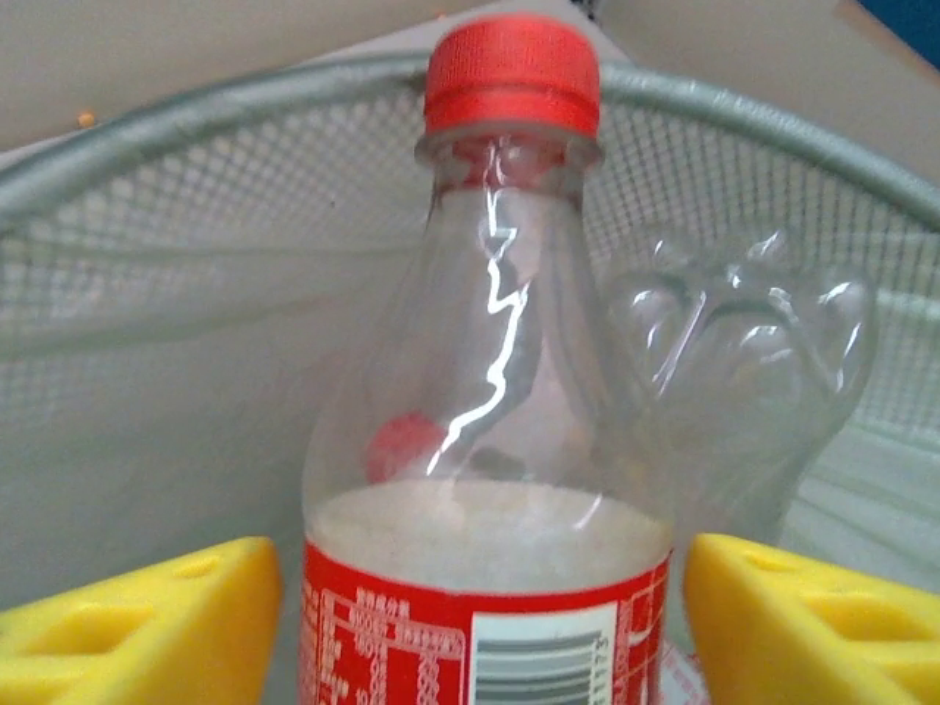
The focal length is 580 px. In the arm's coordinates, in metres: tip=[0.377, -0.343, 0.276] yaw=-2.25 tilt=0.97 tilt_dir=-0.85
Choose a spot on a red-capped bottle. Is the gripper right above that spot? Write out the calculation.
Red-capped bottle: pixel (488, 500)
Spot straight below the gripper: (480, 566)
Error right in the picture ≈ -0.004 m
Error up in the picture ≈ 0.006 m
Picture right, in the arm's axes = (cos(yaw), sin(yaw)) = (cos(-2.25), sin(-2.25)) = (-0.628, -0.778)
Picture up, in the arm's axes = (-sin(yaw), cos(yaw)) = (0.778, -0.628)
Move = error right × picture right + error up × picture up = -0.004 × (-0.628, -0.778) + 0.006 × (0.778, -0.628) = (0.007, -0.001) m
Goal = tip + move = (0.377, -0.343) + (0.007, -0.001) = (0.384, -0.344) m
Distance to move = √(0.007² + (-0.001)²) = 0.007 m
Lined up (within 0.02 m)? 0.007 < 0.02, so yes
